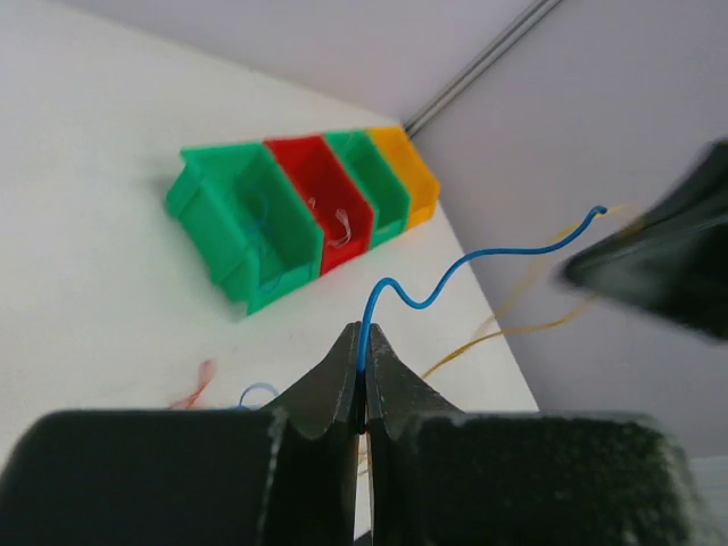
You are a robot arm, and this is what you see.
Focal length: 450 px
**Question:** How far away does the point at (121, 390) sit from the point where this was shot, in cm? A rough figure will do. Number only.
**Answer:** 38

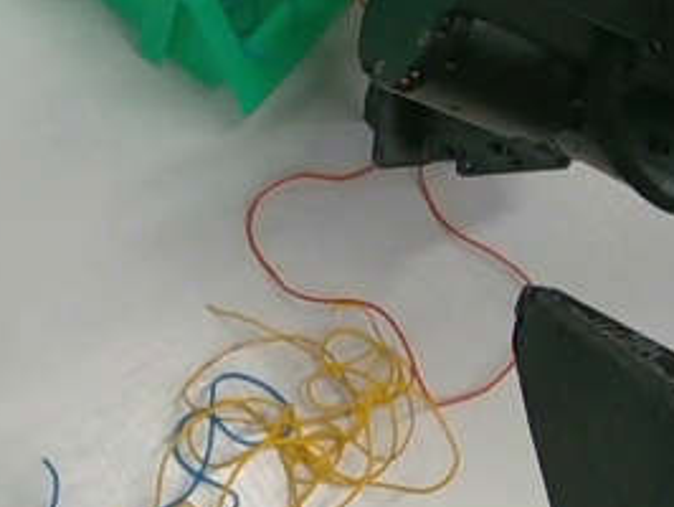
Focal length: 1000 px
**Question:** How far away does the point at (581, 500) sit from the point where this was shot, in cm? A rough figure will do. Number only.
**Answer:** 13

